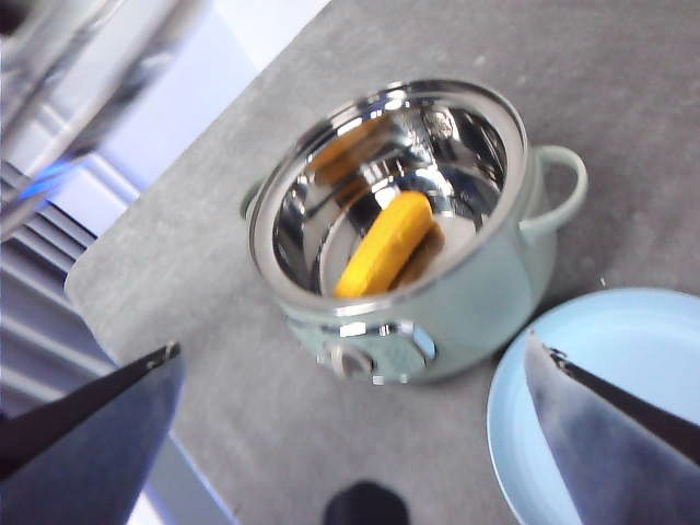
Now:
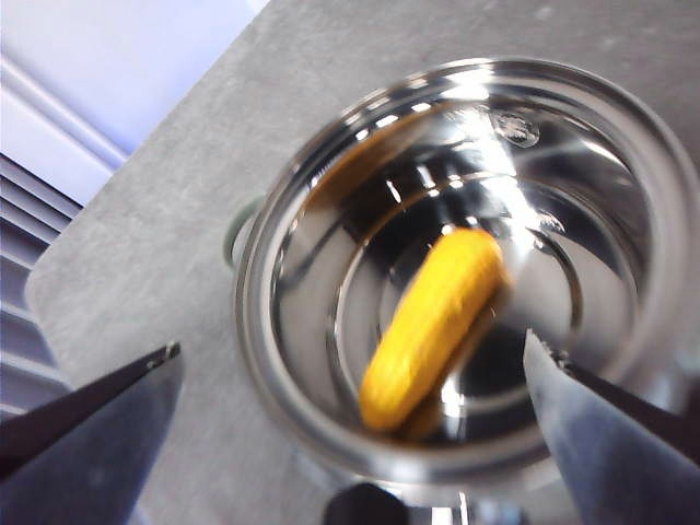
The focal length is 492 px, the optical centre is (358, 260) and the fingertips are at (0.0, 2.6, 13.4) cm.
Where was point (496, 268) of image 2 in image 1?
[427, 216]
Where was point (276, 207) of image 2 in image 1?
[281, 174]
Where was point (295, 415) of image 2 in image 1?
[291, 290]
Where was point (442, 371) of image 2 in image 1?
[391, 285]
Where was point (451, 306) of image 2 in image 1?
[395, 238]
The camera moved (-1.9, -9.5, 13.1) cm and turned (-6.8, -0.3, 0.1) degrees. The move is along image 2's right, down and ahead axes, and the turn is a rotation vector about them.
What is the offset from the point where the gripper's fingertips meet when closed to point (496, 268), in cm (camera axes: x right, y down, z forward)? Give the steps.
Match in image 1: (427, 216)
Lens distortion: small
Corrected for the turn = (427, 216) rotated by (6.8, 0.3, -0.1) degrees = (431, 156)
Shift in y = 156 - 268 = -112 px
Pixels from centre = 156 - 260 = -104 px
Depth = (focal length · move down - pixels from centre · move ahead) / shift = (492 · (-9.5) - (-104) · 13.1) / (-112) = (-4674 - (-1362.4)) / (-112) = -3311.6 / (-112) = 29.6 cm
Right of the camera = (x - centre x) · depth / focal length = (496 - 358) · 29.6 / 492 = 8.3 cm
Down from the camera = (y - centre y) · depth / focal length = (268 - 260) · 29.6 / 492 = 0.5 cm
From the fingertips = (right, down, depth) - fingertips = (8.3, 0.5, 29.6) - (0.0, 2.6, 13.4) = (8.3, -2.1, 16.2) cm
Between the fingers? no
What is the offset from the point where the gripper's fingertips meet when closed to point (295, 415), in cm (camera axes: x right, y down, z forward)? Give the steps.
Match in image 1: (291, 290)
Lens distortion: small
Corrected for the turn = (291, 290) rotated by (6.8, 0.3, -0.1) degrees = (294, 232)
Shift in y = 232 - 415 = -183 px
Pixels from centre = 232 - 260 = -28 px
Depth = (focal length · move down - pixels from centre · move ahead) / shift = (492 · (-9.5) - (-28) · 13.1) / (-183) = (-4674 - (-366.8)) / (-183) = -4307.2 / (-183) = 23.5 cm
Right of the camera = (x - centre x) · depth / focal length = (295 - 358) · 23.5 / 492 = -3.0 cm
Down from the camera = (y - centre y) · depth / focal length = (415 - 260) · 23.5 / 492 = 7.4 cm
From the fingertips = (right, down, depth) - fingertips = (-3.0, 7.4, 23.5) - (0.0, 2.6, 13.4) = (-3.0, 4.8, 10.1) cm
Between the fingers? no
